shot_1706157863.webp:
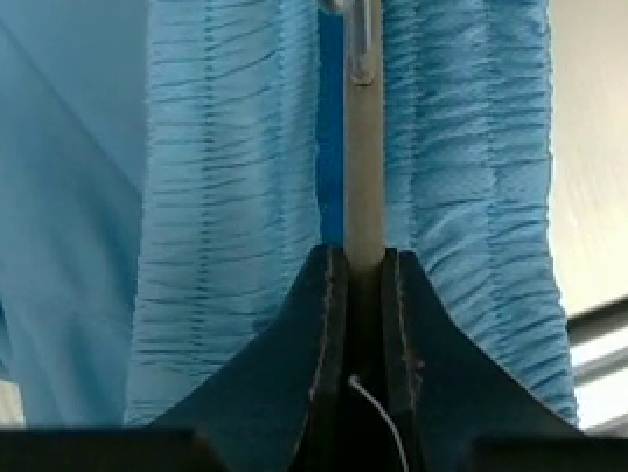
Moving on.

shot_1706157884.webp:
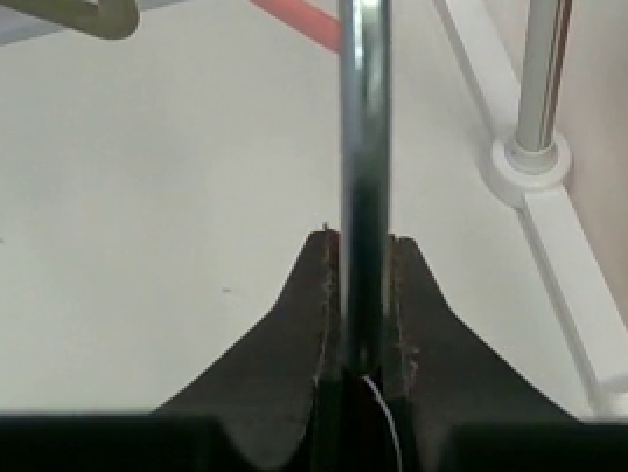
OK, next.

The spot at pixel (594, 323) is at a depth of 55.6cm.
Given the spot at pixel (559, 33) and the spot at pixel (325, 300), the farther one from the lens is the spot at pixel (559, 33).
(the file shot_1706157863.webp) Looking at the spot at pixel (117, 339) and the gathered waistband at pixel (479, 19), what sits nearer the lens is the gathered waistband at pixel (479, 19).
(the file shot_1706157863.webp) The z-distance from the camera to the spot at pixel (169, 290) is 17.5cm.
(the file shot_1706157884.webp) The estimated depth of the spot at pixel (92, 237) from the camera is 63.4cm.
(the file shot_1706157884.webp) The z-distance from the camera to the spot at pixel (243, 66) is 70.7cm.
